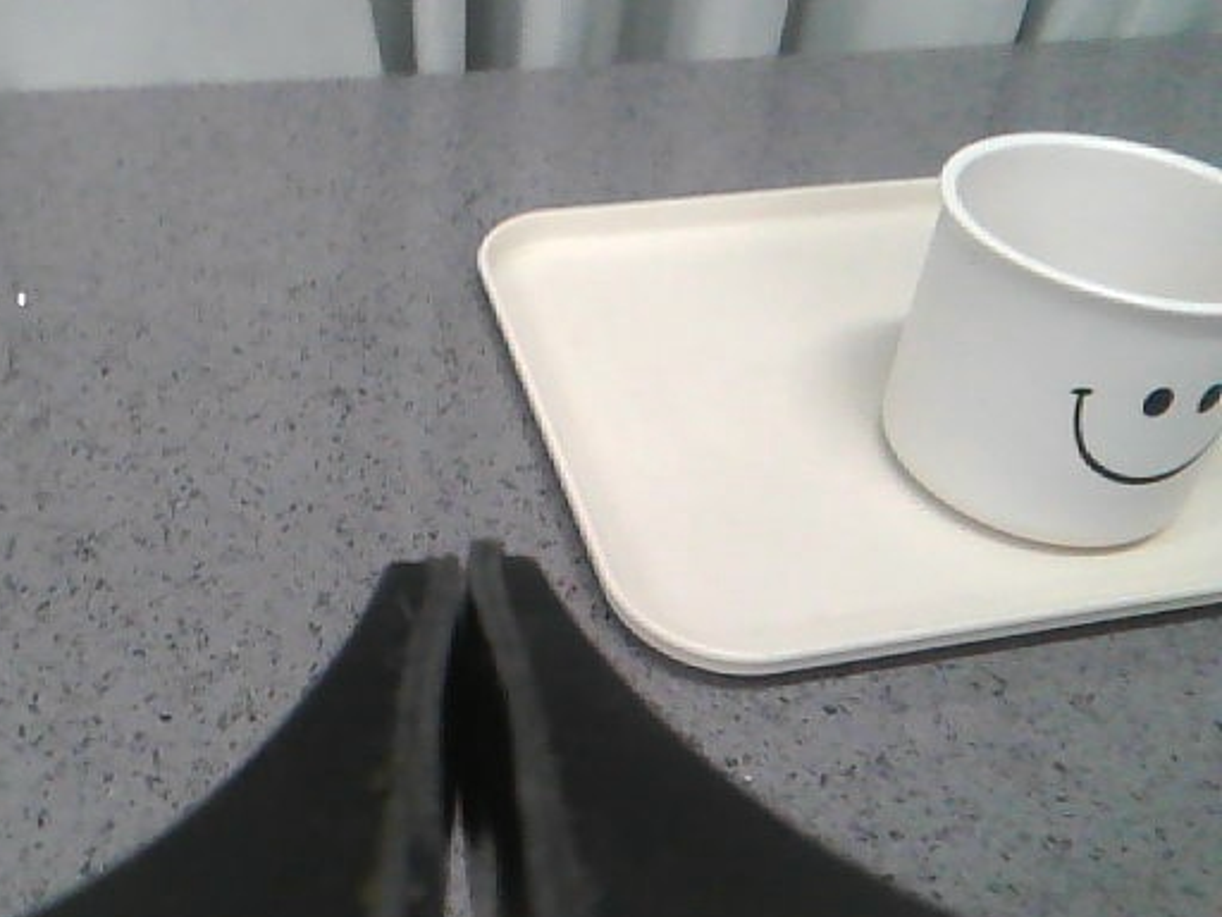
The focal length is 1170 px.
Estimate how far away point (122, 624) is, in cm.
30.5
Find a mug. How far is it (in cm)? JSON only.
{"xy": [1056, 380], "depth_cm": 29.5}
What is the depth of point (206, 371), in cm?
39.1
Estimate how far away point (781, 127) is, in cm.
55.1
